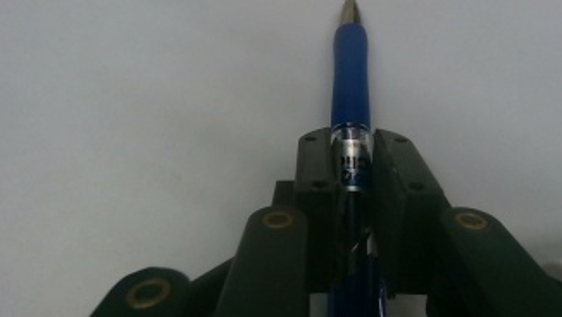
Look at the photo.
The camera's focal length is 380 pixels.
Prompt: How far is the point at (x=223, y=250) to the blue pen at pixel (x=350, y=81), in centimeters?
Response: It's about 5.8 cm.

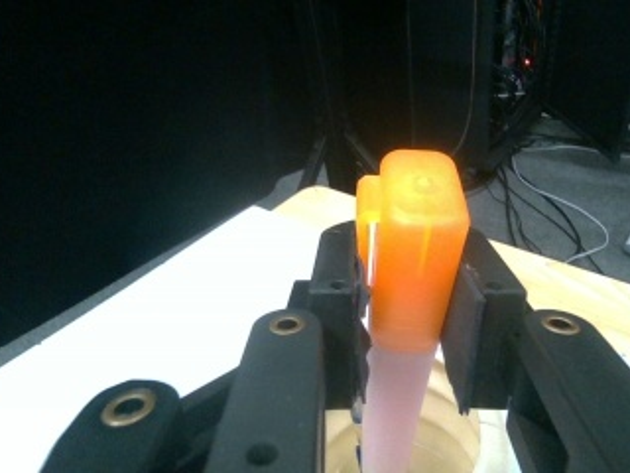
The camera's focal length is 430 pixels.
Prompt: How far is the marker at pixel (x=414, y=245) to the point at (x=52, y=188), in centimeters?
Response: It's about 107.8 cm.

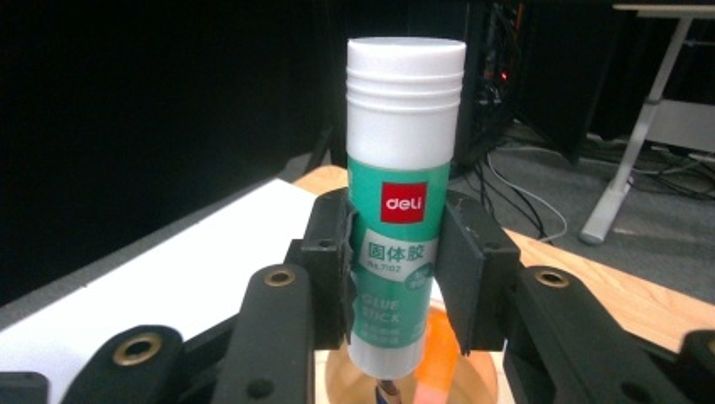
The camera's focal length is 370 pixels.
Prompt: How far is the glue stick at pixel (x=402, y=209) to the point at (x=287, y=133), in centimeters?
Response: It's about 137.8 cm.

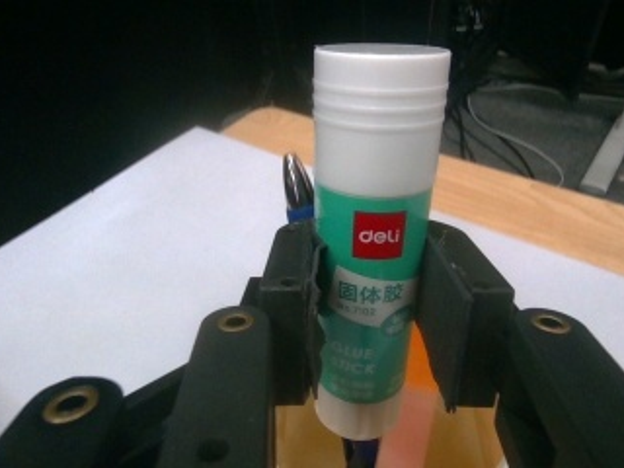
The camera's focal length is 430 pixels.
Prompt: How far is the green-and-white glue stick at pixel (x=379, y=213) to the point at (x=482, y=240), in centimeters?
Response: It's about 22.6 cm.

